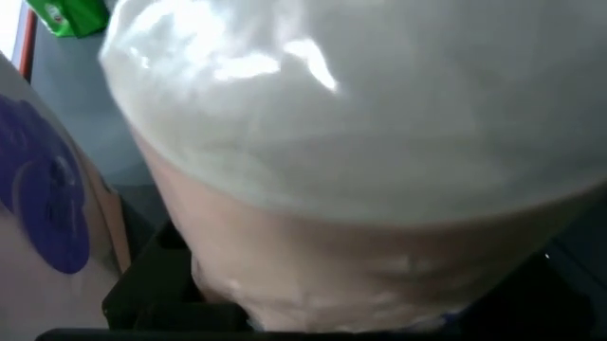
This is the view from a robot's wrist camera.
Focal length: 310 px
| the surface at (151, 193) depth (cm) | 23.8 |
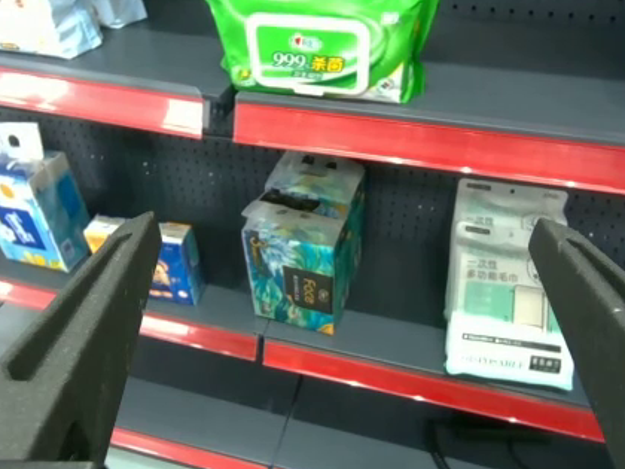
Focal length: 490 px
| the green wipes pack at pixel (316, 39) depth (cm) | 44.3 |
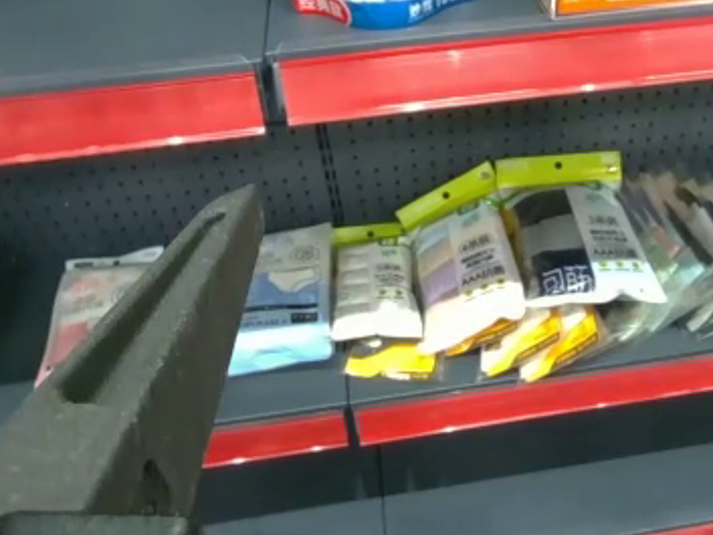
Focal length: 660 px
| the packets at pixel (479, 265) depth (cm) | 72.3 |
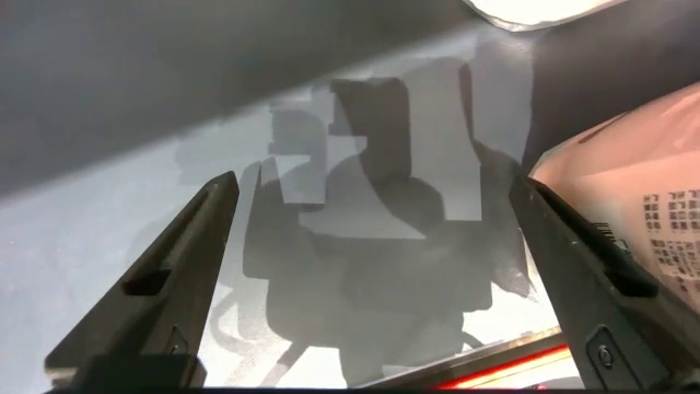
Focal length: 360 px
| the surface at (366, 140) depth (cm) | 16.4 |
